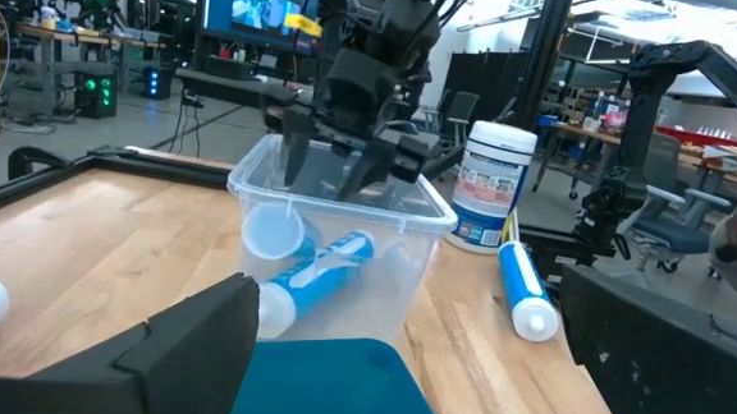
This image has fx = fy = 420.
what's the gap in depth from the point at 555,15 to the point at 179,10 421.0 centimetres.
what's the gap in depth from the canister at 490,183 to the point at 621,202 13.0 centimetres.
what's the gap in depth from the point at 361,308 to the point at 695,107 405.6 centimetres.
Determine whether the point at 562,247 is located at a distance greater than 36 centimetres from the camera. Yes.
